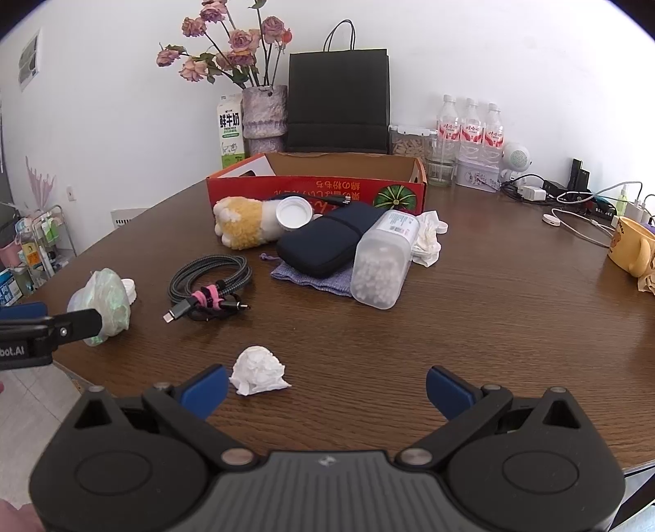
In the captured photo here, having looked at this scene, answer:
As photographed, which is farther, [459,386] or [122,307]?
[122,307]

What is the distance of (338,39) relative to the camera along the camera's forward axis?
2.025ft

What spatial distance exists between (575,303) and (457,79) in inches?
26.89

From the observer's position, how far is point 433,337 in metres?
0.24

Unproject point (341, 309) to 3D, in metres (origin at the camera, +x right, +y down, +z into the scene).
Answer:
(0.012, 0.012, 0.273)

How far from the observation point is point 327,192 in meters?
0.40

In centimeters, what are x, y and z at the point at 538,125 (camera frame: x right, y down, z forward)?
(59.1, -47.8, 60.1)

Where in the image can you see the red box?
(315, 188)

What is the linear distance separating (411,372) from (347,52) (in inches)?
28.95

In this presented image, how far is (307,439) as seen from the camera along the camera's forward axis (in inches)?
6.71

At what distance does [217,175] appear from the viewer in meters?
0.45

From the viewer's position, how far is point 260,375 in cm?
19.2

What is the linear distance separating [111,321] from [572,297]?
48.9cm

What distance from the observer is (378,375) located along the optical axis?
21.1 cm

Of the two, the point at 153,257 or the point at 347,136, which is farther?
the point at 347,136

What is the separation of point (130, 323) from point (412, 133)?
2.266 ft

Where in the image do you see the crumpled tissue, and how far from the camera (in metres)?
(259, 370), 0.192 metres

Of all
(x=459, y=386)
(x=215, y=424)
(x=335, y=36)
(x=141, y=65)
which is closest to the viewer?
(x=459, y=386)

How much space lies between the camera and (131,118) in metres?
0.88
